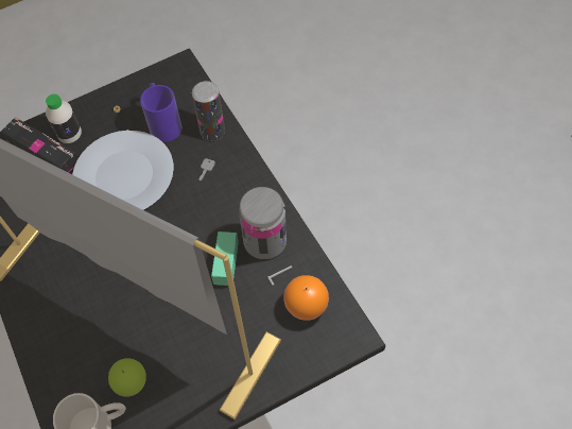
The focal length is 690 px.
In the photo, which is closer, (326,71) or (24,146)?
(24,146)

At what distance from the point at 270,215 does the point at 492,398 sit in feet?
3.147

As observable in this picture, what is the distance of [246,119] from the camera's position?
89.84 inches

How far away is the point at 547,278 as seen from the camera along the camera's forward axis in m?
1.975

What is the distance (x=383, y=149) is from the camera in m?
2.208

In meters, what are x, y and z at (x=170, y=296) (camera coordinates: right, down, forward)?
(-0.185, 0.132, 1.086)

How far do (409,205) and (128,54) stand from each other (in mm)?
1133

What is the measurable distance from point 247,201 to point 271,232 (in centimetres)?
6.8

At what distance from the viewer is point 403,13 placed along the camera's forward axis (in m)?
2.498

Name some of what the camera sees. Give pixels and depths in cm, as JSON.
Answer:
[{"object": "mug", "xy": [165, 119], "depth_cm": 137.9}, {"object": "jar", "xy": [263, 222], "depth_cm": 118.0}, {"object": "block", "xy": [229, 247], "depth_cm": 126.7}, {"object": "plate", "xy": [127, 167], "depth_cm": 140.6}]

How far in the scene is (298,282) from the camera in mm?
1196

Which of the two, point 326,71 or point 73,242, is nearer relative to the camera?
point 73,242

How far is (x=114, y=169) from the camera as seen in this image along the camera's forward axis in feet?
4.607

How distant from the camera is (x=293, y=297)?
118.7cm

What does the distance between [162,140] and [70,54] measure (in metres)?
1.220

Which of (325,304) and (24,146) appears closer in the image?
(325,304)

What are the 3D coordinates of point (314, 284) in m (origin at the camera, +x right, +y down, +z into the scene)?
(0.049, 0.120, 1.195)

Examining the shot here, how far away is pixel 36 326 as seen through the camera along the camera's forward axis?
1.237 metres
